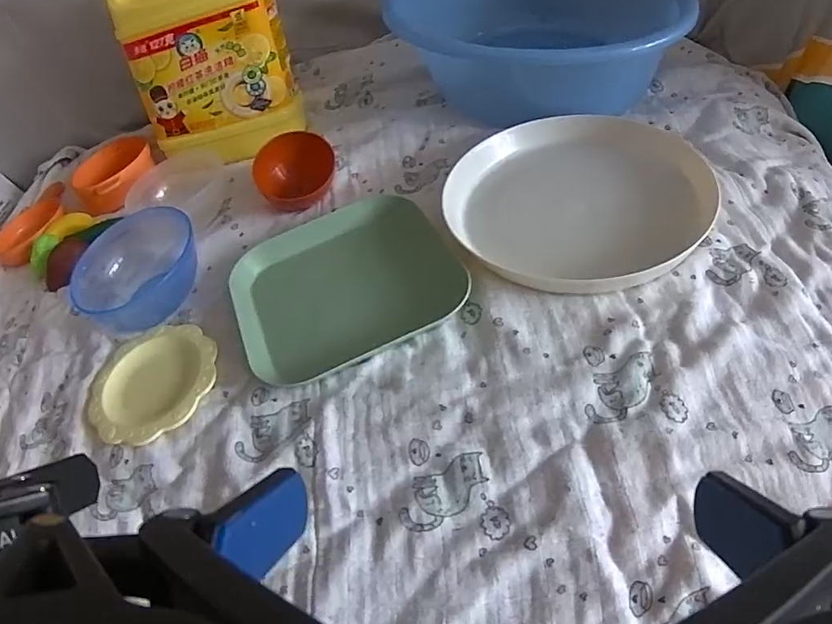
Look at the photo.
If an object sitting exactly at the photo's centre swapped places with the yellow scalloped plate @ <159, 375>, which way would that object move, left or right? left
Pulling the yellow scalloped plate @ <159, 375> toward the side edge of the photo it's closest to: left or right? left
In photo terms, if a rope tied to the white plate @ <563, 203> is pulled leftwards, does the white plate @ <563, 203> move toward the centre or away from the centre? toward the centre
